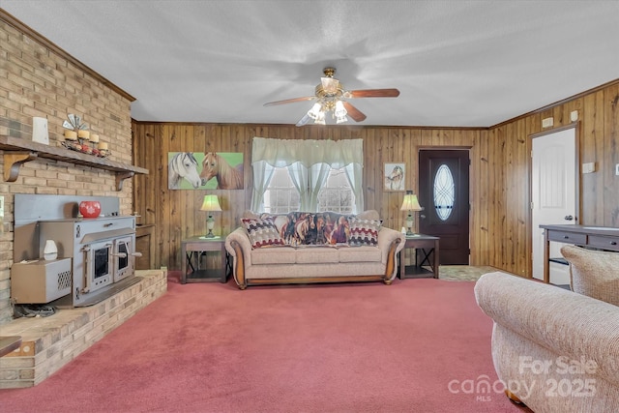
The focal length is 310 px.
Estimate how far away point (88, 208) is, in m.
2.700
